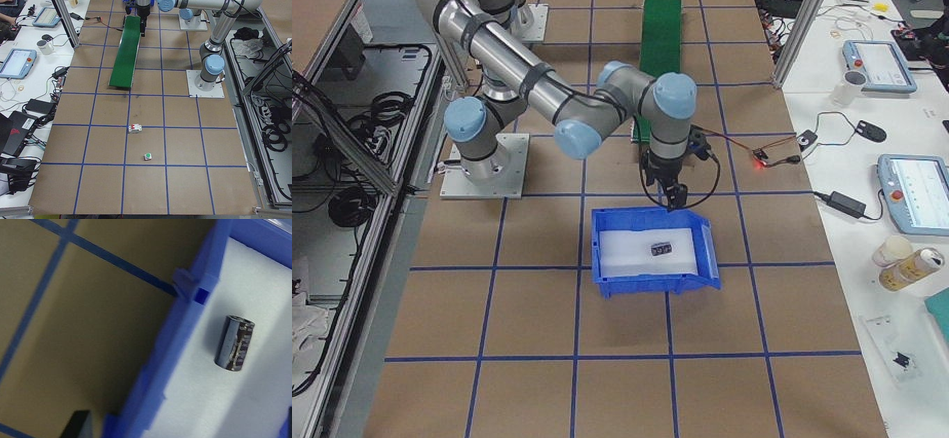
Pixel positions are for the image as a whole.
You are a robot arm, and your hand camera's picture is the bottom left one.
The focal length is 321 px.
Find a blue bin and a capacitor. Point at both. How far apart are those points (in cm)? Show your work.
Blue bin: pixel (169, 359), depth ≈ 24.6 cm
Capacitor: pixel (235, 343), depth ≈ 34.4 cm
Difference across the image ≈ 7.2 cm
Depth difference = 34.4 - 24.6 = 9.8 cm
Total distance = √(difference across the image² + depth difference²) = √(7.2² + 9.8²) = 12.2 cm
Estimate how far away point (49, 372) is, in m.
0.350
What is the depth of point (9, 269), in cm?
32.6
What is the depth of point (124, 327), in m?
0.348
